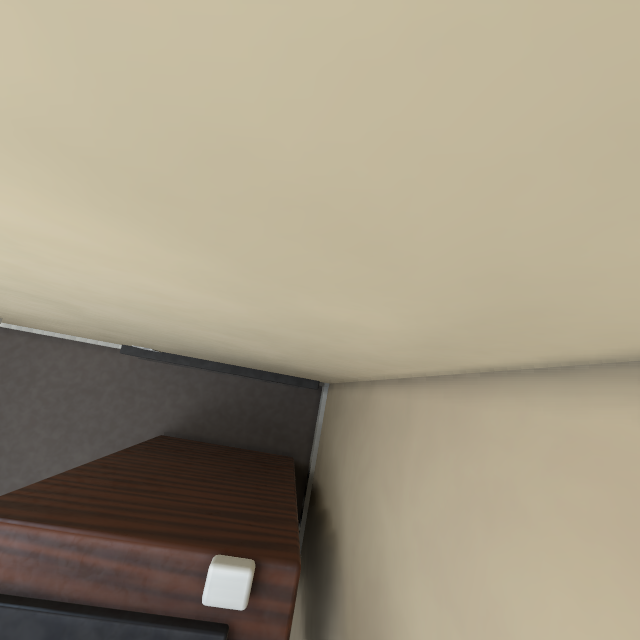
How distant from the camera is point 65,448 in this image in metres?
1.653

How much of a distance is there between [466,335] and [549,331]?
0.051 meters

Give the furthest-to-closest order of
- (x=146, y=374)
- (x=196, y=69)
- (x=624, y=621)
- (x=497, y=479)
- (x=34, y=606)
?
(x=146, y=374)
(x=34, y=606)
(x=497, y=479)
(x=624, y=621)
(x=196, y=69)

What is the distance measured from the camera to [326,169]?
0.268 ft

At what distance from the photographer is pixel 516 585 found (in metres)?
0.263

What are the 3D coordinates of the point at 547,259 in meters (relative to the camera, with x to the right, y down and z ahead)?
(0.081, -0.022, 0.105)

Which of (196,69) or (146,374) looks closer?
(196,69)

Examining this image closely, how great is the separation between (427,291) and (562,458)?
0.216 metres

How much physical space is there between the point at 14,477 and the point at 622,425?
246.8 centimetres

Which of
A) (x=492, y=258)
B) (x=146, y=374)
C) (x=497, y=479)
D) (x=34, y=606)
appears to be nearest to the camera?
(x=492, y=258)

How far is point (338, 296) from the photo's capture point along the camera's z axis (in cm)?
18.5

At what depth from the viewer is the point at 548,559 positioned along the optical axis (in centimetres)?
23.9

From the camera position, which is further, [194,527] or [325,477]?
[325,477]

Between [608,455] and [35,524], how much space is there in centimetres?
103.9

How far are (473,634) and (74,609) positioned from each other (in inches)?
31.57

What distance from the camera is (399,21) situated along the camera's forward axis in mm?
48

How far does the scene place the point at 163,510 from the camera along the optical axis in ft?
2.737

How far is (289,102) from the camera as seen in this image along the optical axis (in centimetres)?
6.4

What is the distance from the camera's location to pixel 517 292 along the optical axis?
0.135 m

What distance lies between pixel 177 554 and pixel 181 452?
2.743ft

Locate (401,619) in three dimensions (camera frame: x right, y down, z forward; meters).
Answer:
(0.123, 0.452, 0.442)

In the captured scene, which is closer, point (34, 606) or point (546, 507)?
point (546, 507)

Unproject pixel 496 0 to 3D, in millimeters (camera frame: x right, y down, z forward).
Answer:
(26, -47, 43)
